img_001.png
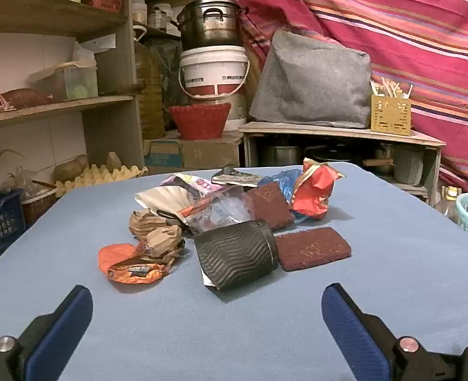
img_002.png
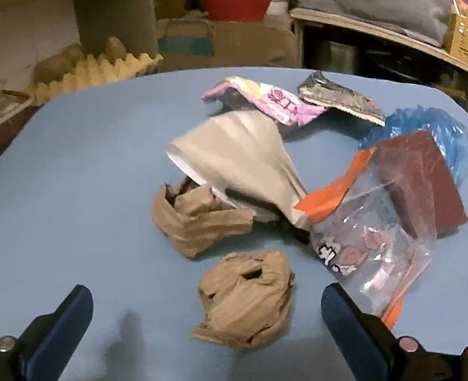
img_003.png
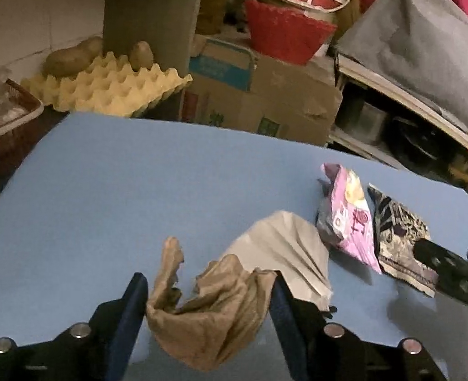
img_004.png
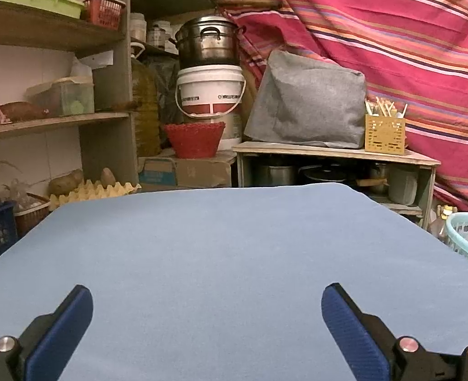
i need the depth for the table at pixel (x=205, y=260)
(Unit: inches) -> Around 13.9 inches.
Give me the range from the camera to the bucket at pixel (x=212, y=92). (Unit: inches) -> The bucket at pixel (x=212, y=92) sits about 44.0 inches away.
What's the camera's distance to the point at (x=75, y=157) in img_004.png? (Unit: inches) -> Close to 38.3 inches.
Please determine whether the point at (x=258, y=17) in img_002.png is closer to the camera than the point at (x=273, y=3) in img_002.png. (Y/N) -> Y
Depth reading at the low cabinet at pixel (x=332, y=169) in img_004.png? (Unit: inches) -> Depth: 41.4 inches.
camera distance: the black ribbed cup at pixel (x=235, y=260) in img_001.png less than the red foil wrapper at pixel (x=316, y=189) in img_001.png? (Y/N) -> Y
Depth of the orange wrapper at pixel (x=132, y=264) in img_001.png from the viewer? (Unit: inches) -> It's about 11.1 inches away.
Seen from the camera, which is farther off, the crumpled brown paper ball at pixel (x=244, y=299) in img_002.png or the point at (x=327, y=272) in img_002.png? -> The point at (x=327, y=272) in img_002.png, it's more distant.
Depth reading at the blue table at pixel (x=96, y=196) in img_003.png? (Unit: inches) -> Approximately 8.7 inches.
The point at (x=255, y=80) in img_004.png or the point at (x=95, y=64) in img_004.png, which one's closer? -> It looks like the point at (x=95, y=64) in img_004.png is nearer.
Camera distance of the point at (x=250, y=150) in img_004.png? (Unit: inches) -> It's about 38.4 inches away.
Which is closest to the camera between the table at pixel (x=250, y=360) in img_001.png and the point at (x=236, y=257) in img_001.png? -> It looks like the table at pixel (x=250, y=360) in img_001.png is nearer.
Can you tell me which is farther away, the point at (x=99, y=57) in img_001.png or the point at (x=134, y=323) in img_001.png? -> I think the point at (x=99, y=57) in img_001.png.
